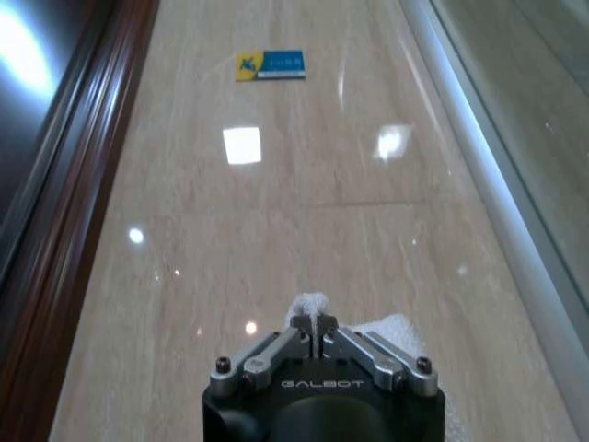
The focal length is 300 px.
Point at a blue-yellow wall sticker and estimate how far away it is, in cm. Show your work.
Location: (256, 64)
Edges: (236, 66), (304, 63)
Size in pixels = sqrt((304 - 236)^2 + (66 - 63)^2) = 68 px
Physical size: about 11.8 cm
Distance = focal length * physical size / size in pixels = 300 * 11.8 / 68 = 52.1 cm
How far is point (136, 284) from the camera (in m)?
0.329
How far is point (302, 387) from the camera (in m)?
0.127
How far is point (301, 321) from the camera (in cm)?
18.8
